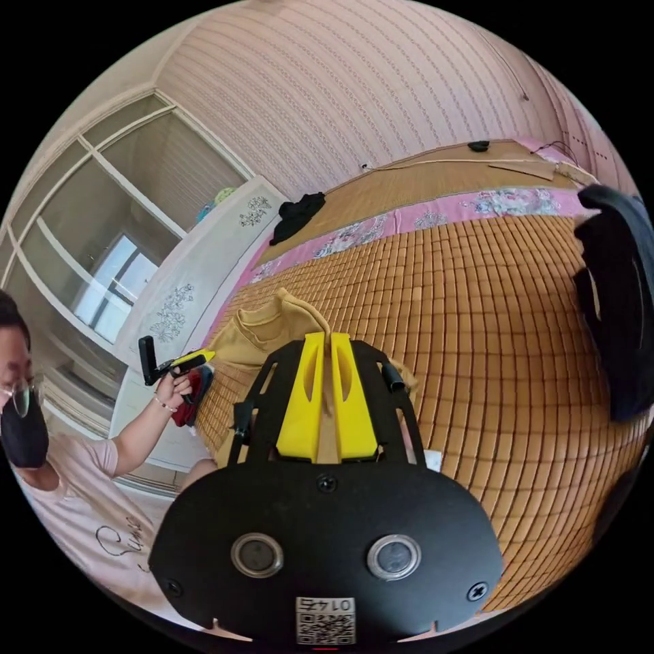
> Estimate how far from the lens the surface at [424, 338] is.
roughly 11.7 inches
> Give me the depth of the point at [198, 271].
roughly 39.7 inches
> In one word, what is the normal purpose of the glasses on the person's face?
Vision
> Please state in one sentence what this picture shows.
The picture shows a wide-angle view from a black and yellow gripper over a mat-covered surface with clothing on it, while a person at the left holds another yellow and black device.
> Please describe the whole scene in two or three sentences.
A gripper with yellow fingers is positioned above a brown tiled mat on which a tan garment lies, with dark items placed farther away and to the right. On the left, a person in a dark face mask and a pale shirt holds a yellow and black tool near a white panel with floral decoration. Behind them are a white-framed glass partition and a wall covered in pinkish striped wallpaper.
> From the camera, how far is the surface at [481, 330]?
roughly 9.4 inches
> What's the depth of the surface at [366, 230] in this frame?
roughly 23.6 inches
